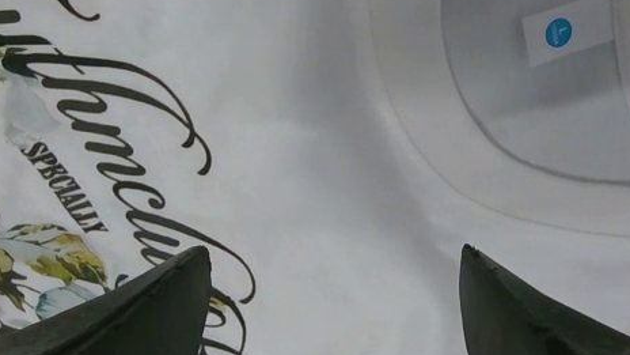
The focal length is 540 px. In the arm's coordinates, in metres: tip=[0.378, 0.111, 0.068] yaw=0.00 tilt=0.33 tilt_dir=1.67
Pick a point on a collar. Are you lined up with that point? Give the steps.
Collar: pixel (517, 187)
Going straight down, the gripper lands at: (344, 168)
Offset right in the image ≈ 0.064 m
Offset up in the image ≈ -0.008 m
Image right, in the arm's axes = (cos(yaw), sin(yaw)) = (cos(0.00), sin(0.00)) = (1.000, 0.000)
Image up, in the arm's axes = (-sin(yaw), cos(yaw)) = (0.000, 1.000)
Move = offset right × image right + offset up × image up = 0.064 × (1.000, 0.000) + (-0.008) × (0.000, 1.000) = (0.064, -0.008) m
Target = tip + move = (0.378, 0.111) + (0.064, -0.008) = (0.442, 0.103) m
Length of the move = √(0.064² + (-0.008)²) = 0.064 m
Lined up (within 0.02 m)? 0.064 ≥ 0.02, so no
